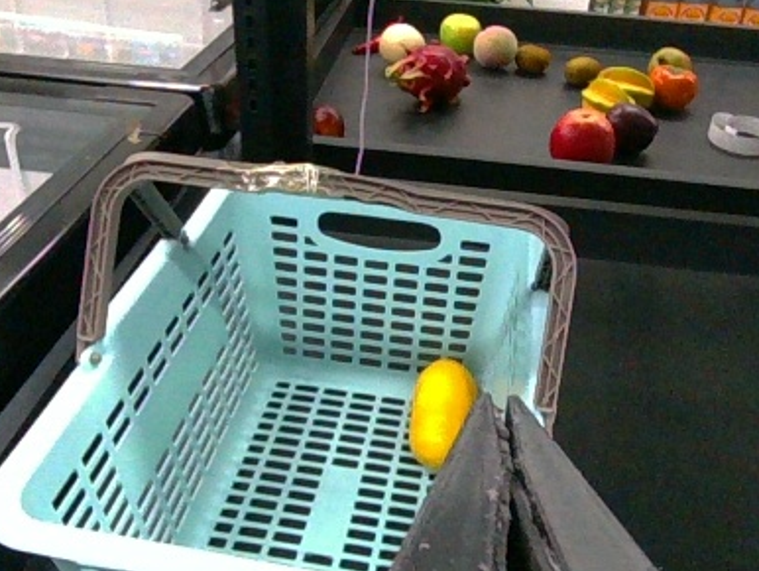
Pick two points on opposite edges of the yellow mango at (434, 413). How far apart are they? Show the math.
True size ≈ 9.6 cm
Edge pixels: (414, 457), (460, 361)
Apparent size = sqrt((460 - 414)^2 + (457 - 361)^2) = 106 px
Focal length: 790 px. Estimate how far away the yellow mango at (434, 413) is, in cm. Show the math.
Depth = focal length * true size / apparent size = 790 * 9.6 / 106 = 71.5 cm
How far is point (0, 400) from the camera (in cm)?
59.8
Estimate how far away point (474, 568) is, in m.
0.069
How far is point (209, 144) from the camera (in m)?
0.987
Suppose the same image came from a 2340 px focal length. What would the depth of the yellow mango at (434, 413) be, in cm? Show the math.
Depth = focal length * true size / apparent size = 2340 * 9.6 / 106 = 211.9 cm
